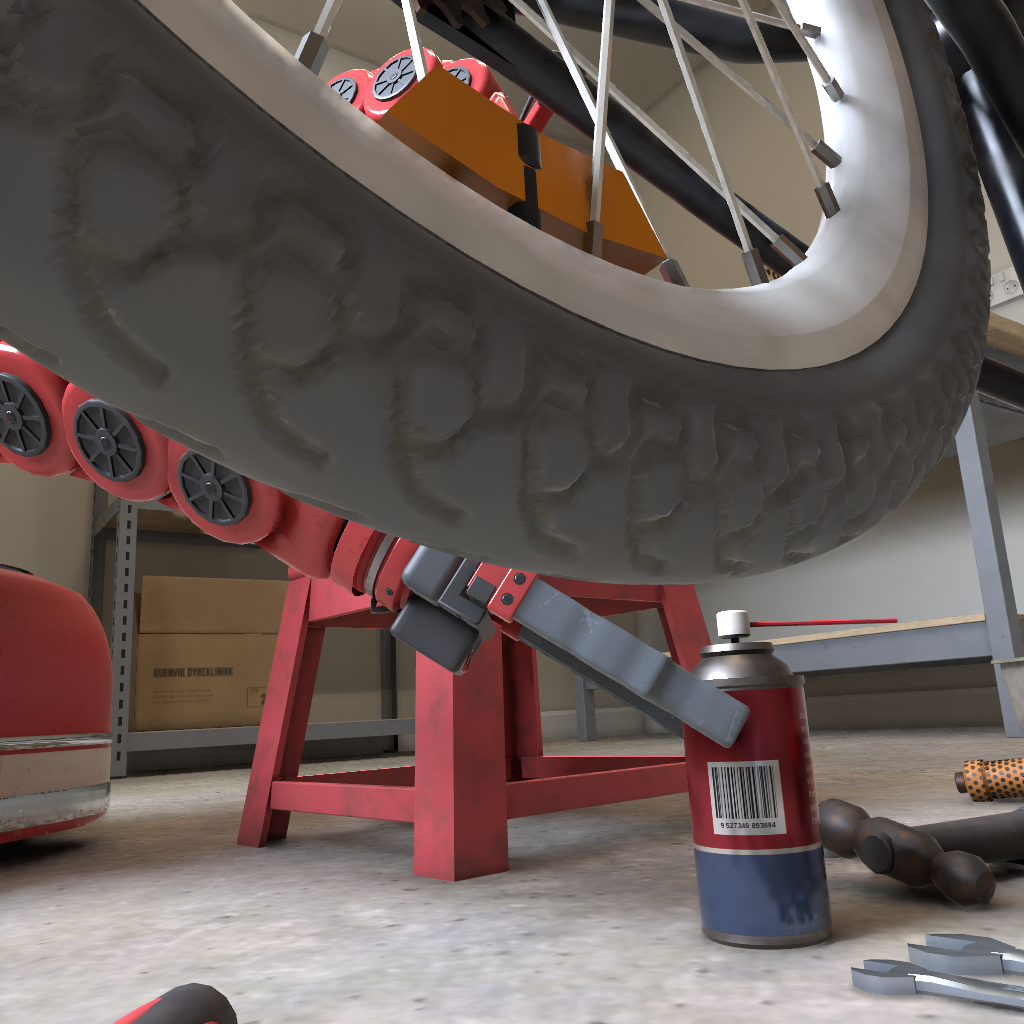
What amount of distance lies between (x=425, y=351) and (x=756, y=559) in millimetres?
91

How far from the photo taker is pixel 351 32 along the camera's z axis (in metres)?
3.179

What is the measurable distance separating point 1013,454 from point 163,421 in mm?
2596

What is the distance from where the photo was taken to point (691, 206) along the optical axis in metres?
0.348

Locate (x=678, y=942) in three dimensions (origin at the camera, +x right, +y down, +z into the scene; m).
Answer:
(0.068, 0.176, 0.363)

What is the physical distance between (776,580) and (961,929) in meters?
2.668

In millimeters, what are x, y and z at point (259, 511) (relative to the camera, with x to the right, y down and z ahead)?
(-112, 0, 394)

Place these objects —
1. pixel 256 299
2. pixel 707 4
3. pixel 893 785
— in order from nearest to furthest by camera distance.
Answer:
pixel 256 299 → pixel 707 4 → pixel 893 785

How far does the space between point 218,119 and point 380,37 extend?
354.2 centimetres

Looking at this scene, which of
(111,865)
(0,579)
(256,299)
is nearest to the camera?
(256,299)

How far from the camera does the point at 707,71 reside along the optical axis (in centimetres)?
340.7

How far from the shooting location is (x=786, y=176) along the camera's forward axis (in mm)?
3041

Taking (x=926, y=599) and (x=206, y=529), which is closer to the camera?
(x=206, y=529)

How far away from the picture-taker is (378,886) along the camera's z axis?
52.2 cm

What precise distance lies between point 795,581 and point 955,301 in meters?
2.729

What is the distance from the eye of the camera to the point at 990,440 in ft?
7.348

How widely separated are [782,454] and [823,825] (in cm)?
35.0

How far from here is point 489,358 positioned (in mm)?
132

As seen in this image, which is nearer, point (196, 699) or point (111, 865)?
point (111, 865)

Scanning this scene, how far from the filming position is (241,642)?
7.370 feet

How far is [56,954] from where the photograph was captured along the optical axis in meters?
0.398

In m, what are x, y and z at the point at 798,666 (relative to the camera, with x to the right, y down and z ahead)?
(0.700, 0.377, 2.171)

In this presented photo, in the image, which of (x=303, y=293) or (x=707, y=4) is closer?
(x=303, y=293)
